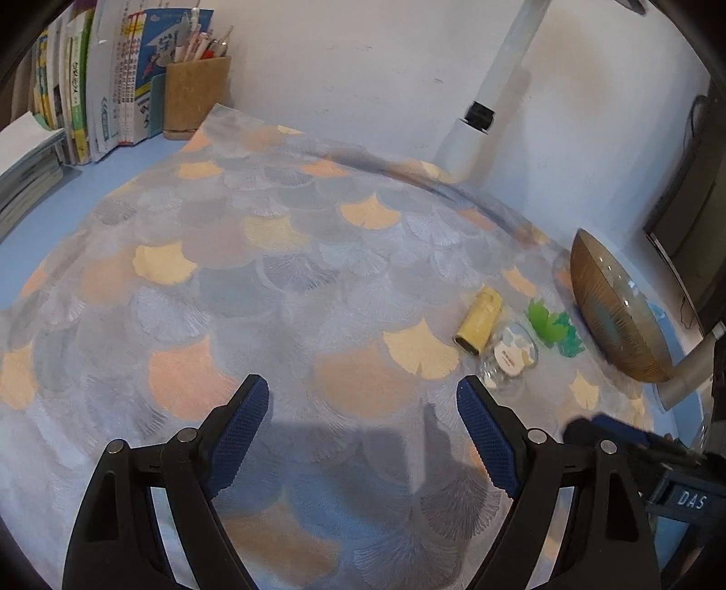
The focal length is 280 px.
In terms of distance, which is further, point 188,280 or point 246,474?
point 188,280

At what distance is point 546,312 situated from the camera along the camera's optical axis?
223 mm

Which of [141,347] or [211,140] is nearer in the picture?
[141,347]

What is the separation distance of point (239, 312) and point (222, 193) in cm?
13.6

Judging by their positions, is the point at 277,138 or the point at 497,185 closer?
the point at 277,138

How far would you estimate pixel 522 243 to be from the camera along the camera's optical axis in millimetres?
333

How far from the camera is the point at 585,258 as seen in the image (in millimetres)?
245

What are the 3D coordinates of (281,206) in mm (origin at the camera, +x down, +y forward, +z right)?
(-85, 230, -69)

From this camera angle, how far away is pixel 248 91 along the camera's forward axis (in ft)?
1.021

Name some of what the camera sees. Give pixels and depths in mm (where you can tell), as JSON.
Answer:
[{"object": "clear round case", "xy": [511, 354]}, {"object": "brown bowl", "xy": [617, 313]}, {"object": "yellow cylinder", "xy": [479, 322], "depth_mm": 195}, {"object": "white lamp post", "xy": [492, 91], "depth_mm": 221}, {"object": "cork pen holder", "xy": [195, 92], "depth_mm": 238}]

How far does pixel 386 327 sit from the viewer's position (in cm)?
18.0

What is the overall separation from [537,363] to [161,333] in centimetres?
28.0

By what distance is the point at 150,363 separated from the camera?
4.49 inches

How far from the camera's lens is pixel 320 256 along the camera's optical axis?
0.204 meters

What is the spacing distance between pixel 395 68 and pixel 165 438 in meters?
0.442

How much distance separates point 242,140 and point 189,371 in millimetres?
296

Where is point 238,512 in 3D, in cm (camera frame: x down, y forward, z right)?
(9.1, 8.7, -5.3)

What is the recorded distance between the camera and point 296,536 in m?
0.088
